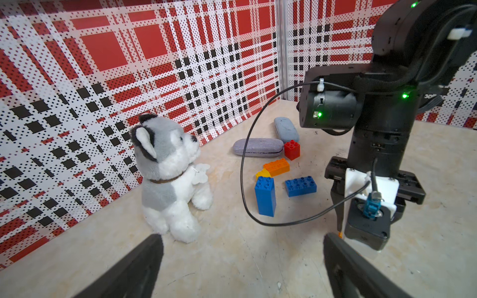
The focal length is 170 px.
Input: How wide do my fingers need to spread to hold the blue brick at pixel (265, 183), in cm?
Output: ~3.6 cm
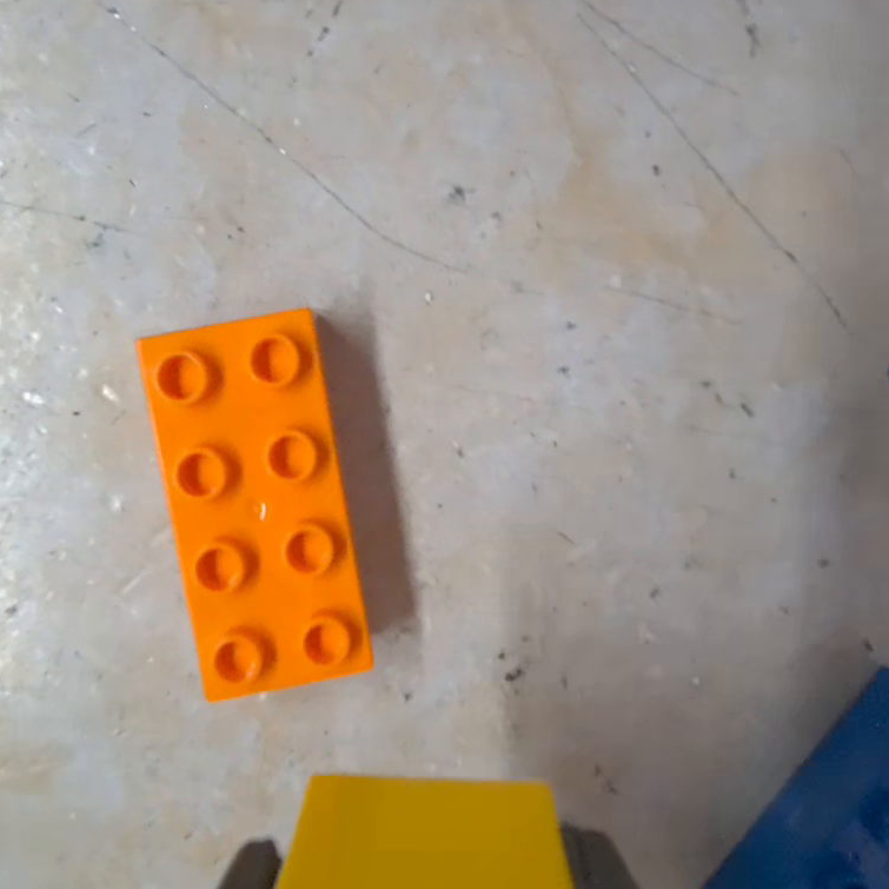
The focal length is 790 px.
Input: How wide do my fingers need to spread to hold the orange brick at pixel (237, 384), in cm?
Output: ~3.1 cm
